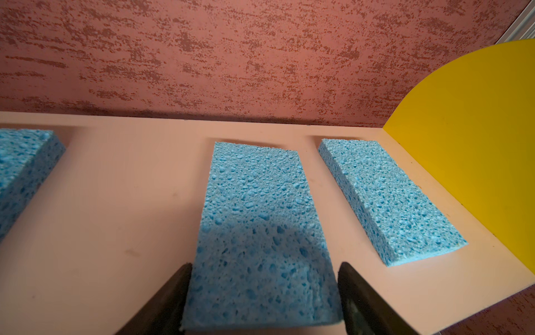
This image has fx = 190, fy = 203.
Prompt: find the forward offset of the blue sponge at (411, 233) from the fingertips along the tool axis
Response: approx. 4.2cm

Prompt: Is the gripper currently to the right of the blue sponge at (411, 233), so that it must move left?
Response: no

